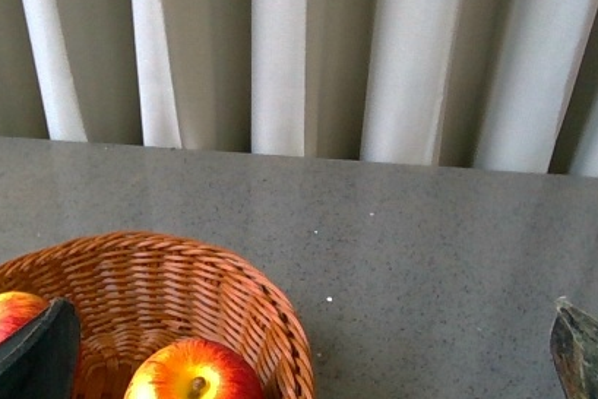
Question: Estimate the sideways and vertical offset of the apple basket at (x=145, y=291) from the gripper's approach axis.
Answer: Go 8.7 cm left and 19.8 cm down.

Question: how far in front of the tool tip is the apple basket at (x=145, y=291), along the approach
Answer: 25.0 cm from the fingertips.

